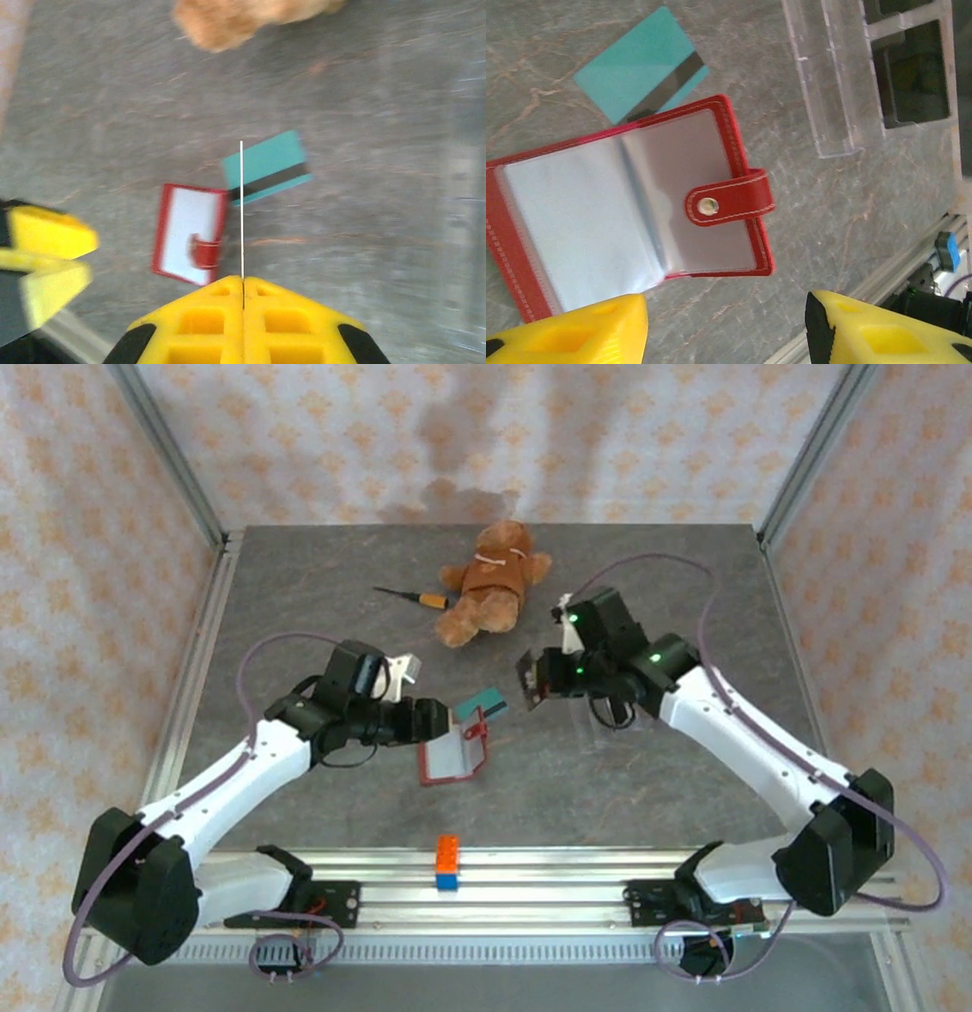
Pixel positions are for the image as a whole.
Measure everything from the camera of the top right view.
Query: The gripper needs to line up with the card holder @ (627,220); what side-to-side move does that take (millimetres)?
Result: left 58
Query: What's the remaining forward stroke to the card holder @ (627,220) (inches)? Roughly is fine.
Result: 4
